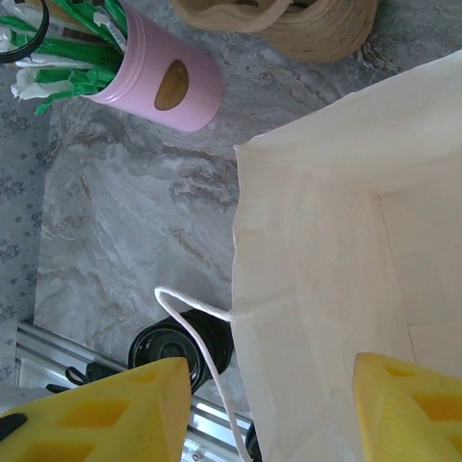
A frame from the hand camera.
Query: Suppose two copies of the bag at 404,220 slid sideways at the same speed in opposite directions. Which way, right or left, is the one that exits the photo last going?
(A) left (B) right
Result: A
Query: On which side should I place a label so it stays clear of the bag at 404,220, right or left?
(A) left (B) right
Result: A
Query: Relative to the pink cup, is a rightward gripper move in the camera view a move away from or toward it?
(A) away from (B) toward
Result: A
